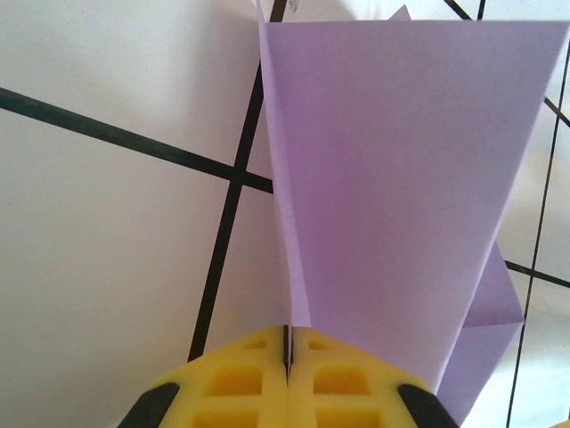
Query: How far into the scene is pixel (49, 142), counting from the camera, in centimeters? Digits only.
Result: 7.4
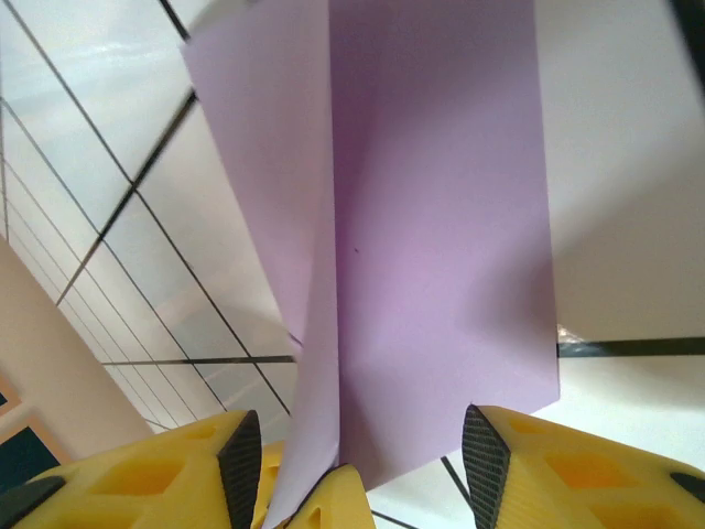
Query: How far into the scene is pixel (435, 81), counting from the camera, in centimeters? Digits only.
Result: 8.2
